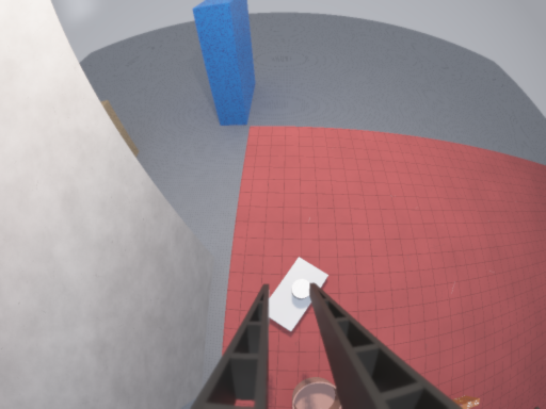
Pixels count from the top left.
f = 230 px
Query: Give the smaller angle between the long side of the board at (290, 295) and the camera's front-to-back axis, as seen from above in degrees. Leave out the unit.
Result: 39
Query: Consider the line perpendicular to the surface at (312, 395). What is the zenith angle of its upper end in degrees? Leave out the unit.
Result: 0
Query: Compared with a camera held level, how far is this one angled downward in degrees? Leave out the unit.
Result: 60
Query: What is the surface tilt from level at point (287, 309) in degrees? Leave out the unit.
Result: 0
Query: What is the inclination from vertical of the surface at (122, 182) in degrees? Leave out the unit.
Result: 0
